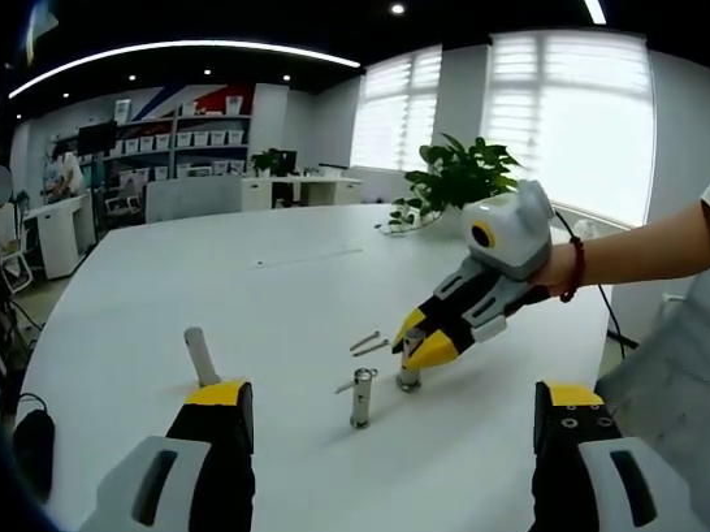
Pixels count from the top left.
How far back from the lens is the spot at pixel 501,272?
0.23 metres
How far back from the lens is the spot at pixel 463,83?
2.34 metres
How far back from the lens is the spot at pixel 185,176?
4.10 metres
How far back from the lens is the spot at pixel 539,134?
1.86 metres
